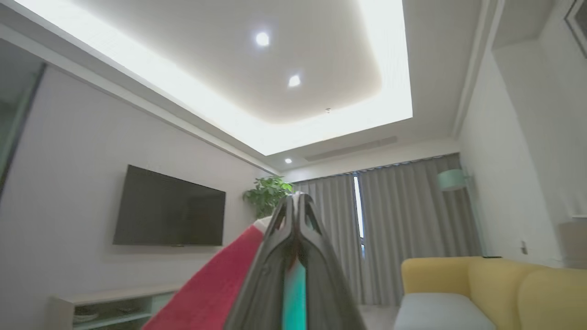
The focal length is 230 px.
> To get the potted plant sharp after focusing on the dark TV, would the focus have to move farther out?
Yes
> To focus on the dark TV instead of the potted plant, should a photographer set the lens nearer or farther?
Nearer
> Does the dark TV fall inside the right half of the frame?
No
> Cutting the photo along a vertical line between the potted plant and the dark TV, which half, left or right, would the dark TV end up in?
Left
